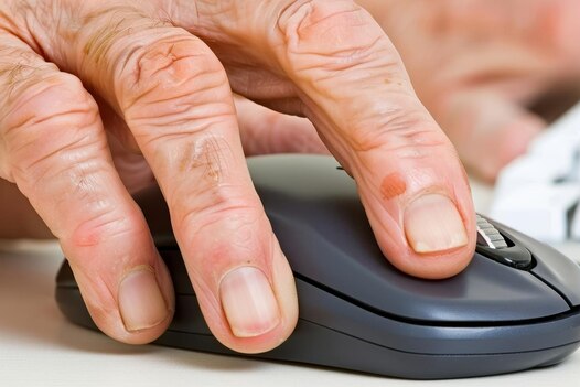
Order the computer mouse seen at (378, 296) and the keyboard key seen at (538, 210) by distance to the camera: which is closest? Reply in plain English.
For the computer mouse seen at (378, 296) versus the keyboard key seen at (538, 210), closer to the camera is the computer mouse.
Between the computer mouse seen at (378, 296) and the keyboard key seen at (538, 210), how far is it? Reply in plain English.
The keyboard key seen at (538, 210) and the computer mouse seen at (378, 296) are 12.0cm apart.
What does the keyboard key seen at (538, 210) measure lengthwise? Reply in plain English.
The true length of the keyboard key seen at (538, 210), not its pixel size, is 2.0cm.
